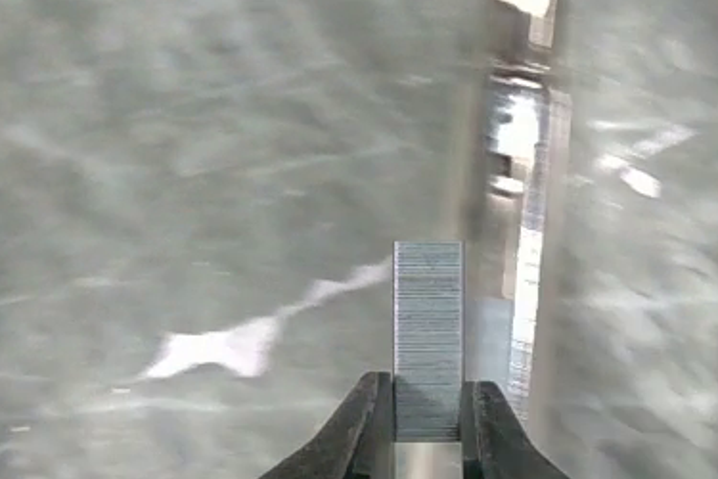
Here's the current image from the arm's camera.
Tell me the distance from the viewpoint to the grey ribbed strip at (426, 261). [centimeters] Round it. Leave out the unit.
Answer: 15
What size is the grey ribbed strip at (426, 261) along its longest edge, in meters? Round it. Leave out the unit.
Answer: 0.04
